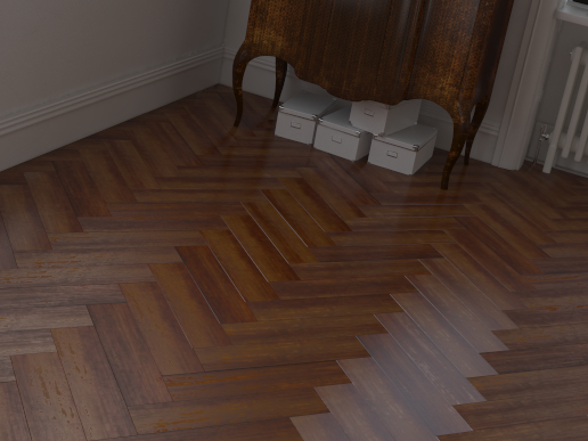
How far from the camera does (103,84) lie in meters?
4.81

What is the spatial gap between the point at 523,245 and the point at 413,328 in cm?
108

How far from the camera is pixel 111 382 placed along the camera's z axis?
3.04m

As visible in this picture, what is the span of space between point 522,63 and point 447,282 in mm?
1708

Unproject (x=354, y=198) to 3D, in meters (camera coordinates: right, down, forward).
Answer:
(0.28, -0.10, 4.65)

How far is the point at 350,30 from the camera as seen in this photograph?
4805 millimetres

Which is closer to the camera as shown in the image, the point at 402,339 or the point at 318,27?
the point at 402,339

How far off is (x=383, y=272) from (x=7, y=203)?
147 cm

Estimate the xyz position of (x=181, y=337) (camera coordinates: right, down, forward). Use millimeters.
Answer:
(-354, 373, 3315)

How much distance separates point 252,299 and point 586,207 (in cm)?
220

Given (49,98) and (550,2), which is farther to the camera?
(550,2)

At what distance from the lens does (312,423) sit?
2.99 metres

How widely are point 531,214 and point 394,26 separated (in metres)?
1.13

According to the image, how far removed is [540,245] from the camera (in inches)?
177

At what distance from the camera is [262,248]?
4.01 metres

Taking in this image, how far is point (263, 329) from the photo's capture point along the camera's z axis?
135 inches

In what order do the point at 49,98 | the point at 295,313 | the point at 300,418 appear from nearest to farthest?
the point at 300,418
the point at 295,313
the point at 49,98

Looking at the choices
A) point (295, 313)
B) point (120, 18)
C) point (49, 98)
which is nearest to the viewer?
point (295, 313)

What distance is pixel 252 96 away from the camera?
5839mm

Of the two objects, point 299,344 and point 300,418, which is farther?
point 299,344

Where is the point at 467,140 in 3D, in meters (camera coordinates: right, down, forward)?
(0.92, -0.42, 5.31)

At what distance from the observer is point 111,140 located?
4.82 m

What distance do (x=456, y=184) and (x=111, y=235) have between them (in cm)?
191
